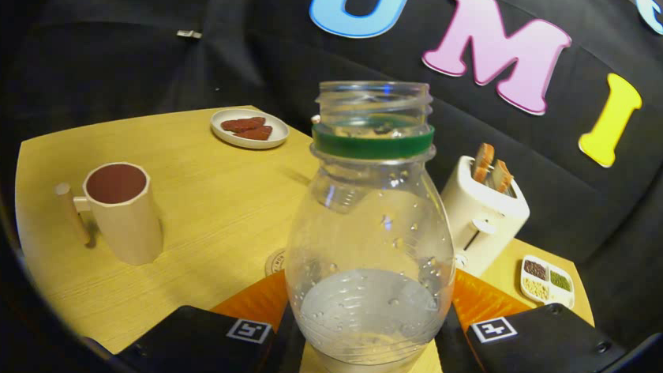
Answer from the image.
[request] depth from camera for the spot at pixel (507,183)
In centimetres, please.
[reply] 31.8
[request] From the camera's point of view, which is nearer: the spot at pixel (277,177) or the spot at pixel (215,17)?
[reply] spot at pixel (277,177)
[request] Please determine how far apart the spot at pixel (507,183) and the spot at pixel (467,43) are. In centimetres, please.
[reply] 42.0
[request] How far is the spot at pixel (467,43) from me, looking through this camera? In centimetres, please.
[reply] 46.1
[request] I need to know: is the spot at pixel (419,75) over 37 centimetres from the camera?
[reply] yes
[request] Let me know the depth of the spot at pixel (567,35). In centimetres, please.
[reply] 31.9
